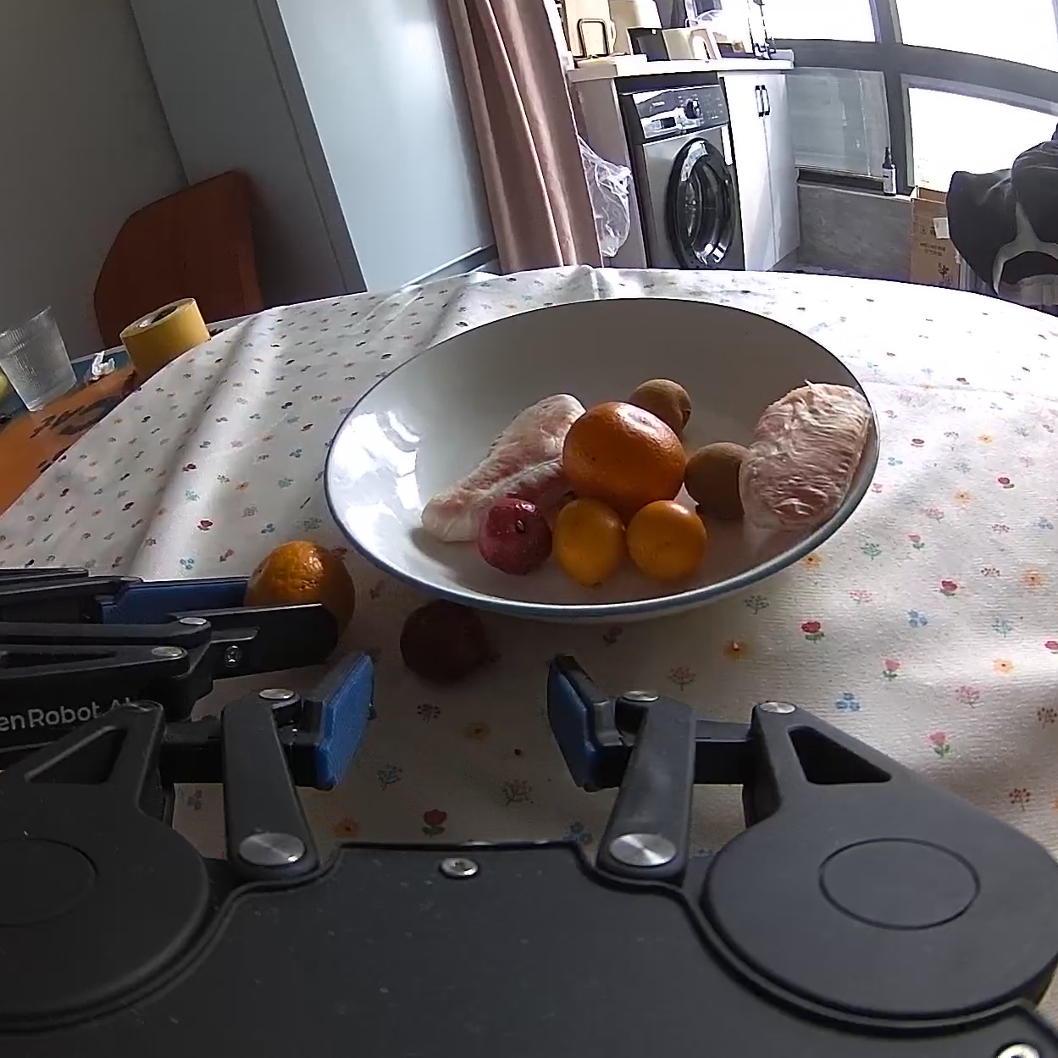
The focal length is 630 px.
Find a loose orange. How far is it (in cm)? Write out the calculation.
Location: (301, 580)
Edge pixels: (258, 565), (355, 600)
Apparent size = sqrt((355 - 258)**2 + (600 - 565)**2) = 103 px
Physical size ~ 3.3 cm
Distance = focal length * physical size / apparent size = 630 * 3.3 / 103 = 20.2 cm
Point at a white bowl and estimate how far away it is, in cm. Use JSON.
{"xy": [423, 397], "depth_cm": 28.8}
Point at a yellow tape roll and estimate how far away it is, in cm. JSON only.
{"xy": [162, 330], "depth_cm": 51.0}
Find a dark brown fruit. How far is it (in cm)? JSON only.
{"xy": [444, 639], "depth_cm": 18.7}
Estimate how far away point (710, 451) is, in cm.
20.4
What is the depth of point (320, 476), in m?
0.306
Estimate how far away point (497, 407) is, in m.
0.295
